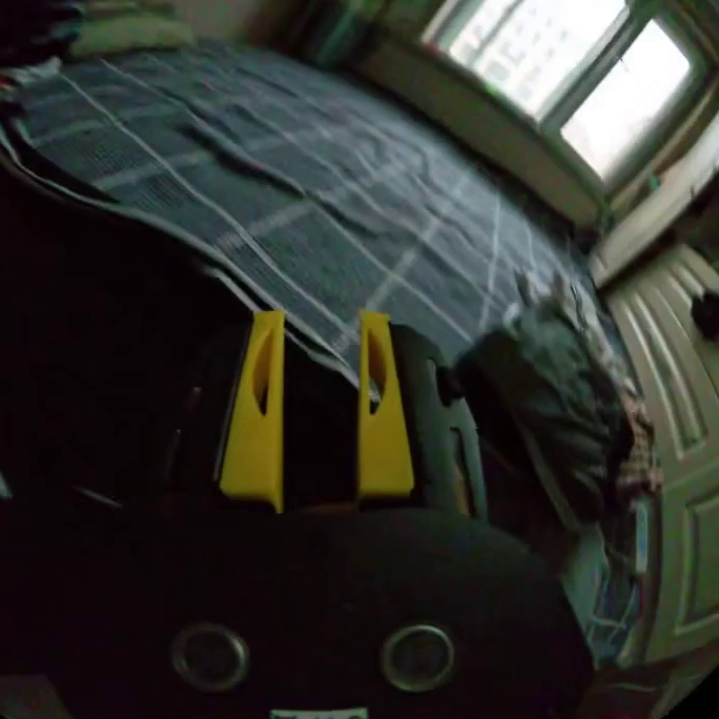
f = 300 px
Which sits in front relative to the camera, the spot at (303, 105) or the spot at (269, 210)?
A) the spot at (269, 210)
B) the spot at (303, 105)
A
Let me know the depth of the spot at (492, 139).
A) 60.4 inches
B) 111.8 inches
A
Looking at this photo, what's the depth of the spot at (525, 350)?
A) 16.4 inches
B) 8.0 inches
A
Estimate the real-world distance between the spot at (500, 280) and the spot at (303, 105).
A) 33.5 inches
B) 16.4 inches
A
Can you tell me which is farther away, the spot at (258, 53) or the spot at (500, 280)?
A) the spot at (500, 280)
B) the spot at (258, 53)
B
